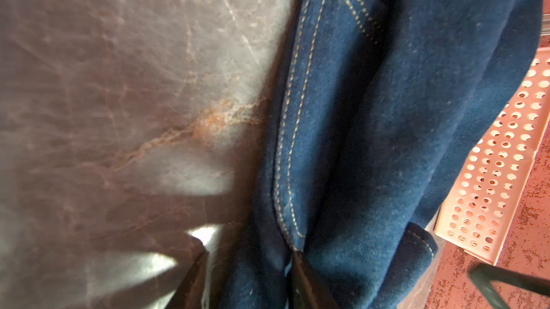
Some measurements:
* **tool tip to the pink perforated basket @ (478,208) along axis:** 19 cm.
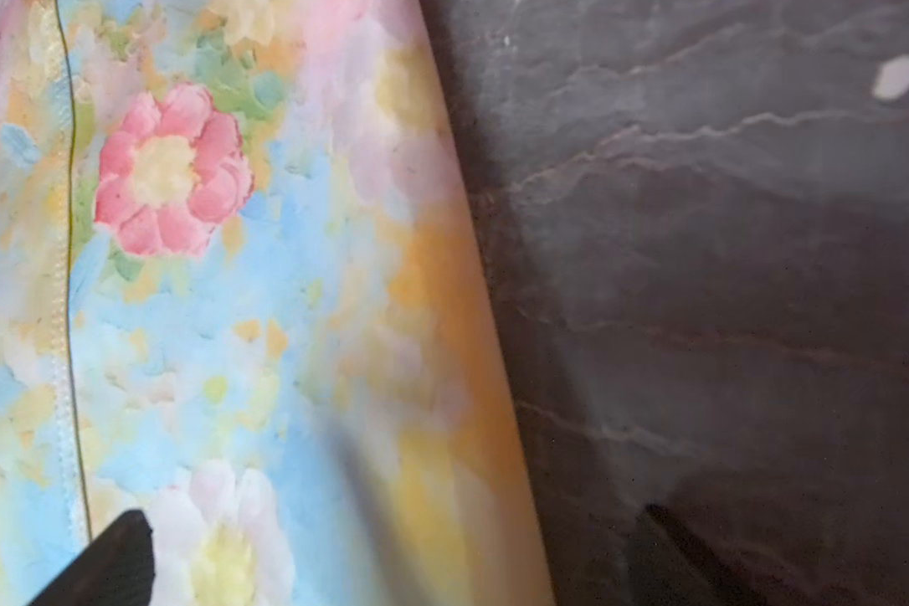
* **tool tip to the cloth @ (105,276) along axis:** 6 cm.
